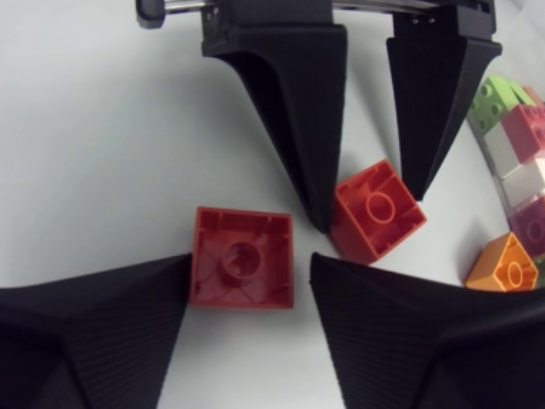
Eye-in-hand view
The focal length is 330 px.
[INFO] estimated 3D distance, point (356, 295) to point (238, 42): 7.2cm
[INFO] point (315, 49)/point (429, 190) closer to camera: point (315, 49)
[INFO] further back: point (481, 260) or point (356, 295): point (481, 260)
